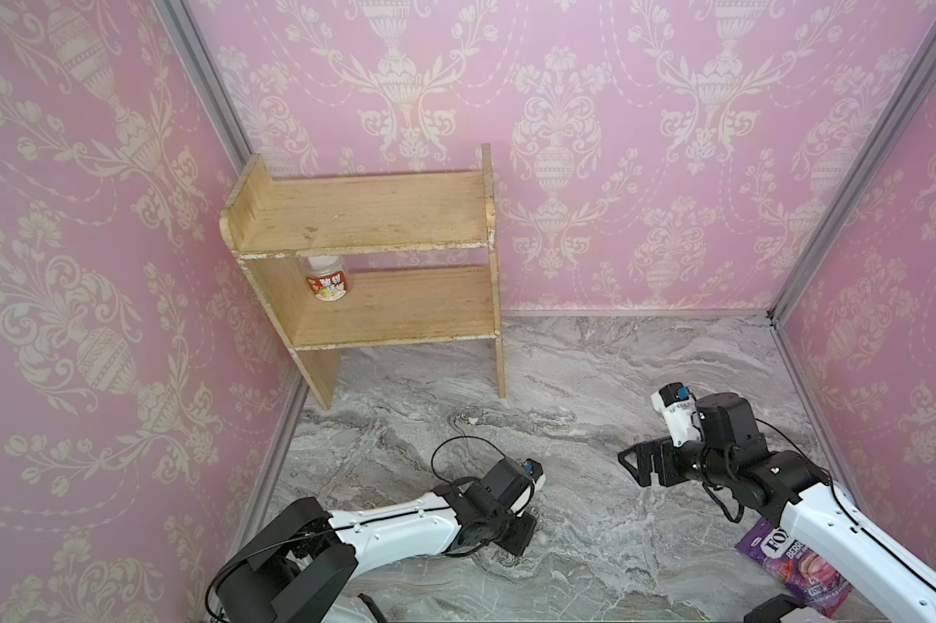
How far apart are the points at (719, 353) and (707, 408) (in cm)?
59.0
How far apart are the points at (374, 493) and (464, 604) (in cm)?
27.4
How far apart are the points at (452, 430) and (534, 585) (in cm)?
35.2
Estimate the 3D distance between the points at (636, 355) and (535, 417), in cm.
30.5
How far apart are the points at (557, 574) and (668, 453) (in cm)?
30.7
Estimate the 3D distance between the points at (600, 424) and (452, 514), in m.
0.488
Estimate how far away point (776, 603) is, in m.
0.680
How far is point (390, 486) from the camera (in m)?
0.938
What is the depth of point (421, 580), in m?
0.824
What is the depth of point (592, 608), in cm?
79.2
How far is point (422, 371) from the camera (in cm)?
112.8
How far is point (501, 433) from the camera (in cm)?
101.1
